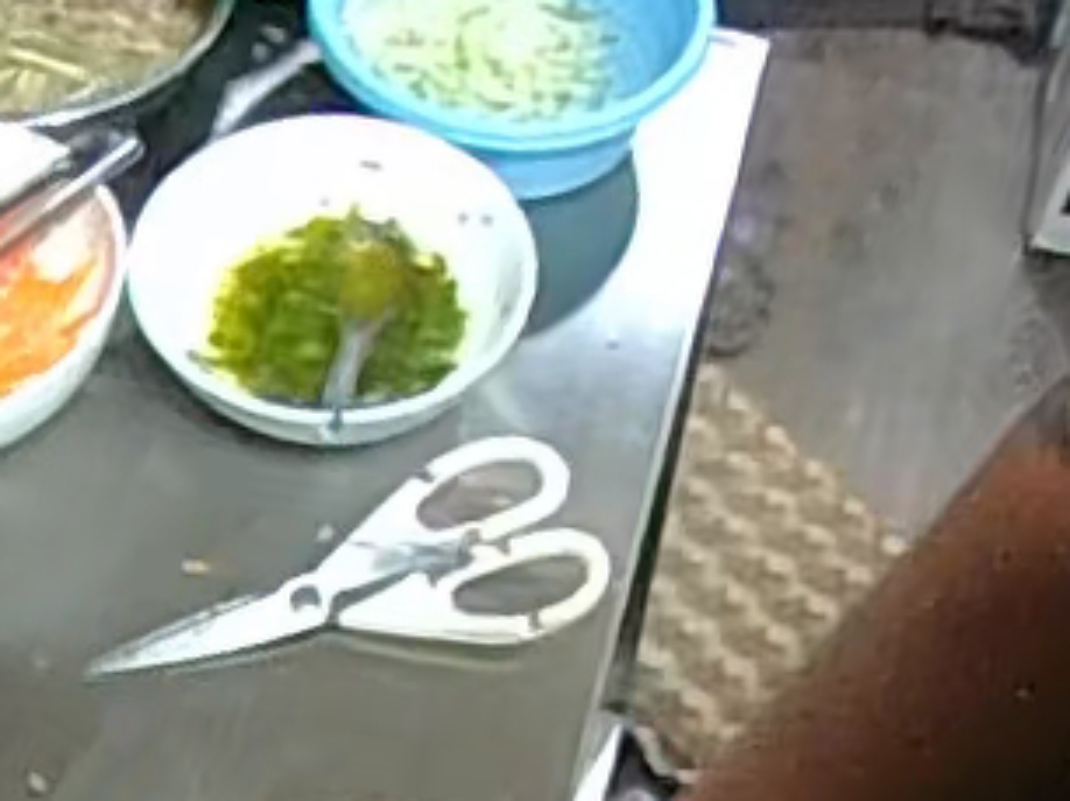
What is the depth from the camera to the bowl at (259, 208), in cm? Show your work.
Edges: (125, 283), (538, 283)
Actual size across the line of sight ≈ 18.8 cm
Size in the image = 538 - 125 = 413 px
Focal length ≈ 1930 px
Distance from the camera = focal length · actual size / size in the image = 1930 · 18.8 / 413 = 87.9 cm
